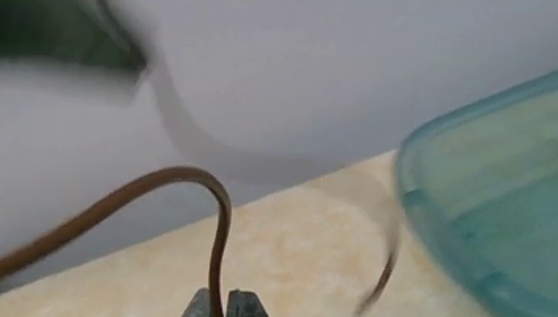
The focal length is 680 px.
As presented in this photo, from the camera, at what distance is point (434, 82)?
742mm

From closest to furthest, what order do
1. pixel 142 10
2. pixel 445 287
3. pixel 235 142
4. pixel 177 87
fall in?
pixel 445 287 → pixel 142 10 → pixel 177 87 → pixel 235 142

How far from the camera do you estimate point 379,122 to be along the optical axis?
74.4 cm

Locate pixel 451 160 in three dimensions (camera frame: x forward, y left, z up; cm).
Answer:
(66.6, -16.5, -0.3)

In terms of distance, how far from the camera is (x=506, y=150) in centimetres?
66.7

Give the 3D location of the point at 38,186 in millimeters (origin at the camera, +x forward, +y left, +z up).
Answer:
(646, 232, -28)

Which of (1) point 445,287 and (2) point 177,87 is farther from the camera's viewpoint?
(2) point 177,87

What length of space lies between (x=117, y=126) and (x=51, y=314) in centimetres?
18.4

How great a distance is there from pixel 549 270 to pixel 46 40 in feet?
1.642

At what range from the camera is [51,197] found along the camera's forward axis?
65.7 centimetres

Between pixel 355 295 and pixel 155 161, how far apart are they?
9.72 inches

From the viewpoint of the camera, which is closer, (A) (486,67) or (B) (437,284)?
(B) (437,284)

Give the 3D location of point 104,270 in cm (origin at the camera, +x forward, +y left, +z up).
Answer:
(63.1, 16.5, -10.6)

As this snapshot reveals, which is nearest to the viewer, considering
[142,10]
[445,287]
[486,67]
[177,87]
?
[445,287]

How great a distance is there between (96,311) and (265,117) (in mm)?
252

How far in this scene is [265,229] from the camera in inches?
25.08

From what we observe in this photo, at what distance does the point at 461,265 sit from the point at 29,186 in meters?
0.409

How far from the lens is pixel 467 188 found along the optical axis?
0.632m

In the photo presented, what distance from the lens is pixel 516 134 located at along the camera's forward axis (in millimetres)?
682

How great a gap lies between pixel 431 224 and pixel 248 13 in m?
0.267

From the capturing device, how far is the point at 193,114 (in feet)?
2.176

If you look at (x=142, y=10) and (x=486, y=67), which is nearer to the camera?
(x=142, y=10)

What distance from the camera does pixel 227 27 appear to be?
633 mm
